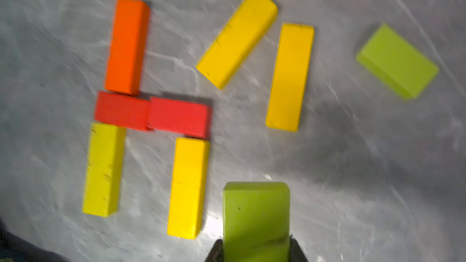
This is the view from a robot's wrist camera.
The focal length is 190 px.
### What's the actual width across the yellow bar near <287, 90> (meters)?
0.029 m, roughly.

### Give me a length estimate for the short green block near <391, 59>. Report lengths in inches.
around 2.4 in

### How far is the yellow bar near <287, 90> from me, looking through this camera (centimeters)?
Its depth is about 17.2 cm.

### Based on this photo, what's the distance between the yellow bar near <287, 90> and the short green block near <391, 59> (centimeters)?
About 9.2 cm, straight-line.

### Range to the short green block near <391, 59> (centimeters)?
16.4 cm from the camera.

